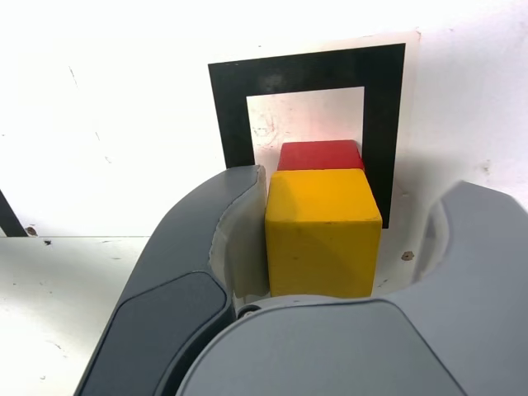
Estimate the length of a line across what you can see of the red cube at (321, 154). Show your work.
Real size: about 4.1 cm
Opposite edges: (279, 155), (359, 154)
Size in the image = sqrt((359 - 279)^2 + (155 - 154)^2) = 80 px
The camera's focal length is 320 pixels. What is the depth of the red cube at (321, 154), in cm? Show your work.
Distance from the camera = focal length * real size / size in the image = 320 * 4.1 / 80 = 16.4 cm
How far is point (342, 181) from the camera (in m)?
0.13
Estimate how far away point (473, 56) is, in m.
0.15
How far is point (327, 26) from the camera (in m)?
0.15
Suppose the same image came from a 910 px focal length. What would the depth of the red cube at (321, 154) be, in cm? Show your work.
Distance from the camera = focal length * real size / size in the image = 910 * 4.1 / 80 = 46.6 cm
